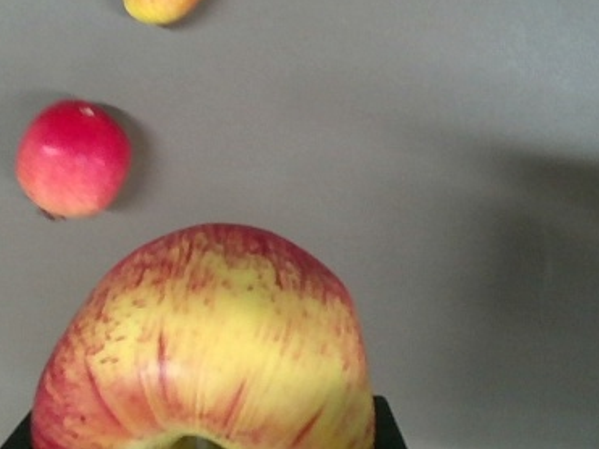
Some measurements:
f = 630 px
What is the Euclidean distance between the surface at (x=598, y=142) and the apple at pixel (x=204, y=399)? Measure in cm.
45.0 cm.
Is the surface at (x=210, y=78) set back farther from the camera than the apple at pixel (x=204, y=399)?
Yes.
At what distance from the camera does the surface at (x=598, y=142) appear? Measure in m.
0.482 m.
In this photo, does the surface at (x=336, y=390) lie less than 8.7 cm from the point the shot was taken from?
No.
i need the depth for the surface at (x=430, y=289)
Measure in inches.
20.3 in.
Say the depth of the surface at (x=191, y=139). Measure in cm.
46.4 cm.
